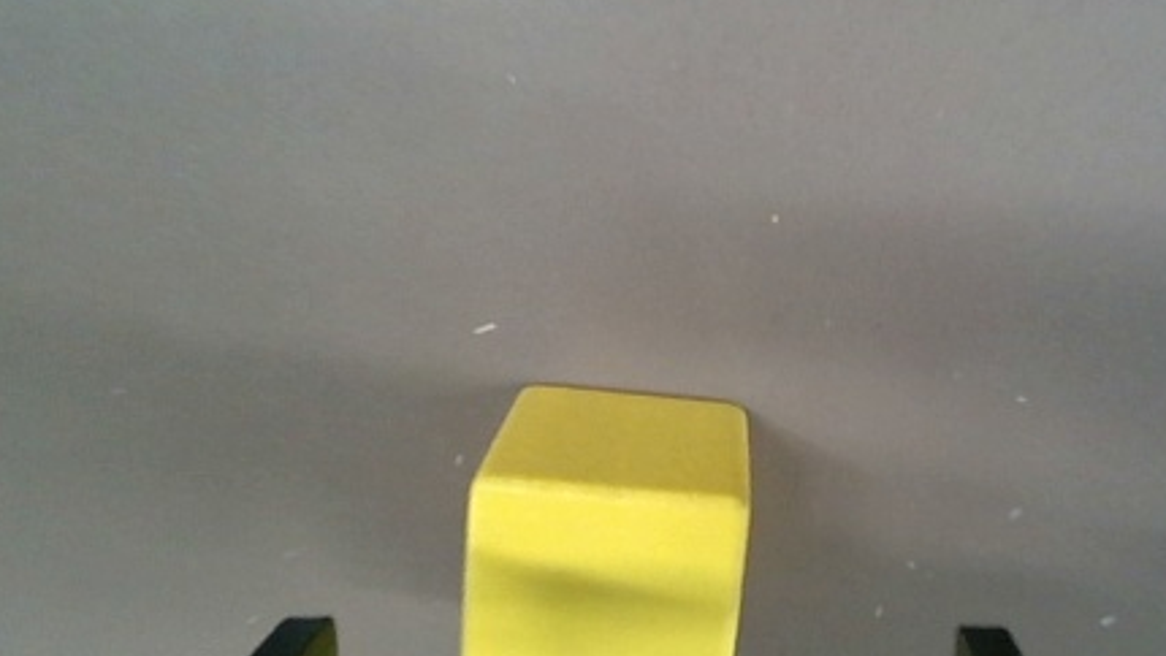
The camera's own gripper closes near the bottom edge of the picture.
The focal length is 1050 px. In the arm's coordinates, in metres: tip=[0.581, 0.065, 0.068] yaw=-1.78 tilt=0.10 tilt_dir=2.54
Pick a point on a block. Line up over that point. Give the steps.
Block: at (606, 562)
Going straight down, the gripper lands at: (668, 577)
Offset right in the image ≈ -0.012 m
Offset up in the image ≈ 0.003 m
Image right, in the arm's axes = (cos(yaw), sin(yaw)) = (cos(-1.78), sin(-1.78)) = (-0.208, -0.978)
Image up, in the arm's axes = (-sin(yaw), cos(yaw)) = (0.978, -0.208)
Move = offset right × image right + offset up × image up = -0.012 × (-0.208, -0.978) + 0.003 × (0.978, -0.208) = (0.005, 0.011) m
New position = tip + move = (0.581, 0.065) + (0.005, 0.011) = (0.586, 0.076) m
Length of the move = √(0.005² + 0.011²) = 0.012 m
Lined up before the move (within 0.02 m)? 0.012 < 0.02, so yes
